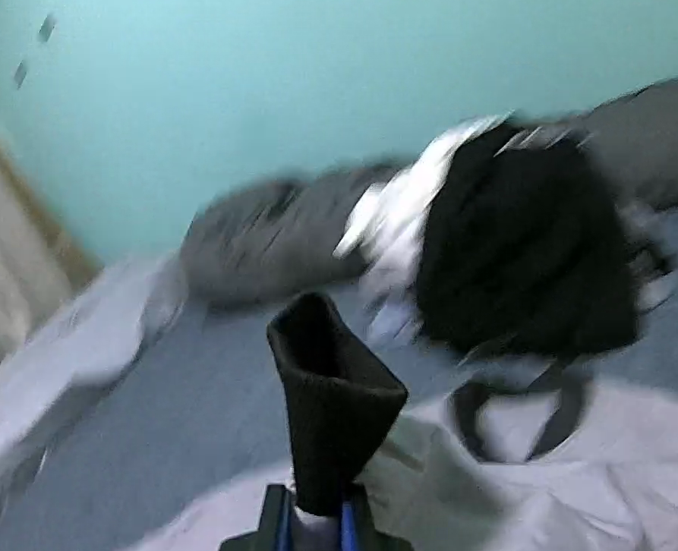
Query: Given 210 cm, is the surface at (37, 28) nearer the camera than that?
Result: Yes.
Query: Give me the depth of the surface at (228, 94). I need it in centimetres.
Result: About 126.3 cm.
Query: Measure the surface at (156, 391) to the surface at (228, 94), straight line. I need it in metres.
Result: About 0.856 m.
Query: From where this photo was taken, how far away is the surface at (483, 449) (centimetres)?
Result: About 42.9 cm.
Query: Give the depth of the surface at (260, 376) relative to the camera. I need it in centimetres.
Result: About 77.2 cm.
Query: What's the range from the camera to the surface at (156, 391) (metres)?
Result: About 0.912 m.
